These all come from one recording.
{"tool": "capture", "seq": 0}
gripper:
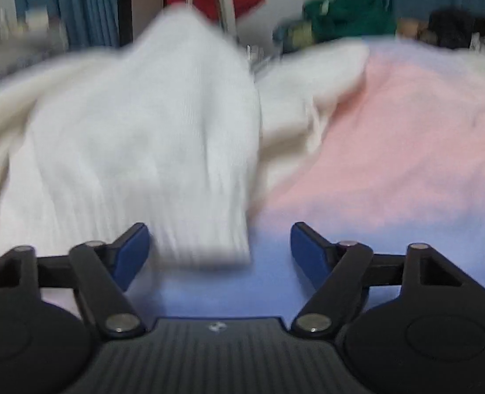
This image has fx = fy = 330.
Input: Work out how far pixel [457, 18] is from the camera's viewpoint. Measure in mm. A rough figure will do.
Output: 959
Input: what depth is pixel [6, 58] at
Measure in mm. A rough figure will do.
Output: 1104
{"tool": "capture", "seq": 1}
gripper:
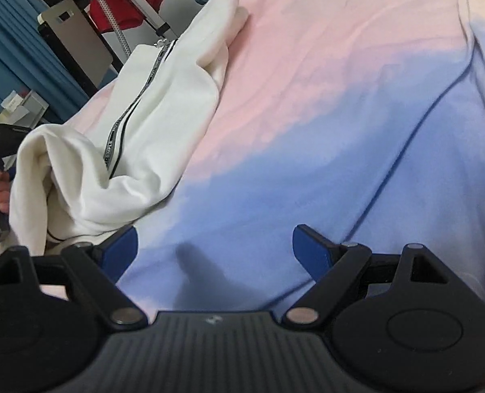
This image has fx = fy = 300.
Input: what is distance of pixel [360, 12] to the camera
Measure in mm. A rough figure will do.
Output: 251
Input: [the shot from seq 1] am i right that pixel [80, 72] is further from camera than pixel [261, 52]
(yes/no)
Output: Yes.
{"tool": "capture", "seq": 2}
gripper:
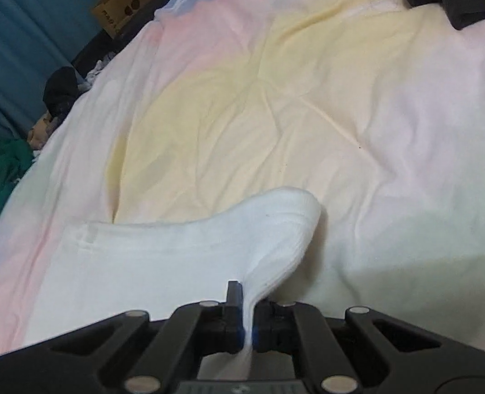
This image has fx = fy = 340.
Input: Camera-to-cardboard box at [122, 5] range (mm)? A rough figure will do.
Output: 1268
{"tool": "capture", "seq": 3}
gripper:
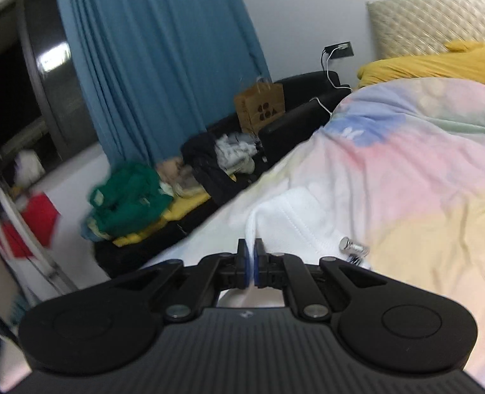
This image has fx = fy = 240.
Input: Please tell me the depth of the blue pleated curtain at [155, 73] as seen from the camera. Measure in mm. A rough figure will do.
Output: 1234
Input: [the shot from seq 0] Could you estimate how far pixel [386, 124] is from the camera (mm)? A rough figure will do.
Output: 313
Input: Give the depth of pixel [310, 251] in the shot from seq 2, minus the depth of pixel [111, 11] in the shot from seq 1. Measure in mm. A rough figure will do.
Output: -853
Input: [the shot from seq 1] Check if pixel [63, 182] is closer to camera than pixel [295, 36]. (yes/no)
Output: Yes.
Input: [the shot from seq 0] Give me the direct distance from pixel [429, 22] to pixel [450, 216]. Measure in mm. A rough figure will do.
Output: 1348
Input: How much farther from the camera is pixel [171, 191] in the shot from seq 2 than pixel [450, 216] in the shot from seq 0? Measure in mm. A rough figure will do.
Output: 55
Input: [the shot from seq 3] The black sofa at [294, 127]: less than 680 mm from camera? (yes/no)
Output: No.
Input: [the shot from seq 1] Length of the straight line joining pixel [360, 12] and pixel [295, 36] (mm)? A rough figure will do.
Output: 78
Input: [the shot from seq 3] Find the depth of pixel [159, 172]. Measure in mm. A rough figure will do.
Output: 1275
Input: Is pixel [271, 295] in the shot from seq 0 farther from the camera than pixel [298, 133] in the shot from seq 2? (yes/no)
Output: No.
